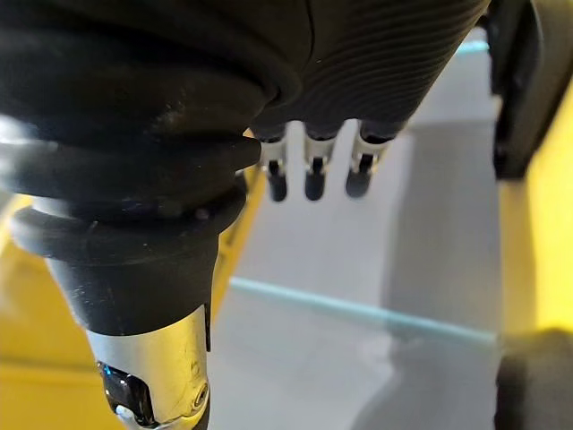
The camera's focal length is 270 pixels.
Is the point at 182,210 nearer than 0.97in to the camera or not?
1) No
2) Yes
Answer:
1) No
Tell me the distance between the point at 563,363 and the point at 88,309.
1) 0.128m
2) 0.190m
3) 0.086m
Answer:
2) 0.190m
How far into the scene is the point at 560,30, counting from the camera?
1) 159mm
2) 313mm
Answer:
1) 159mm
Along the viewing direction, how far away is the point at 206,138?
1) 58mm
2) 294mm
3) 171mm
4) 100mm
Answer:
1) 58mm
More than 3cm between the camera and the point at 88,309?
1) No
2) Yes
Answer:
2) Yes
